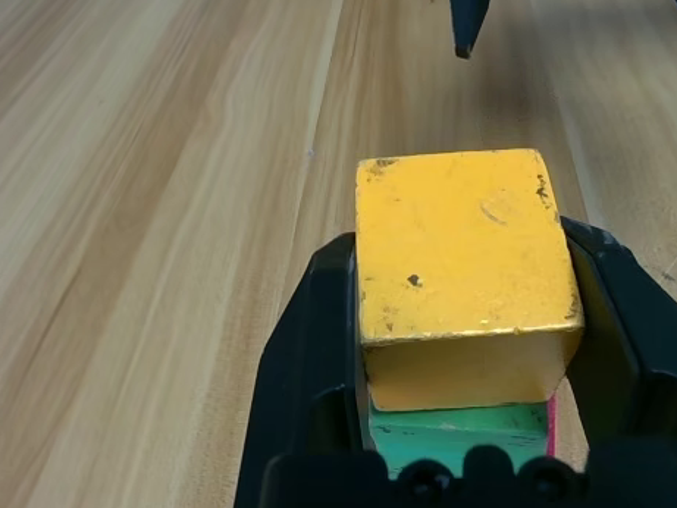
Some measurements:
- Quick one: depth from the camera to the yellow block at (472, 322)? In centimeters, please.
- 10.2 centimeters
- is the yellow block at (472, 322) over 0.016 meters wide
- Yes
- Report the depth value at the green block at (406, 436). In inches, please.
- 5.0 inches
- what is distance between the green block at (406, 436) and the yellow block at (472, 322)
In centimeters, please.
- 4.0 centimeters
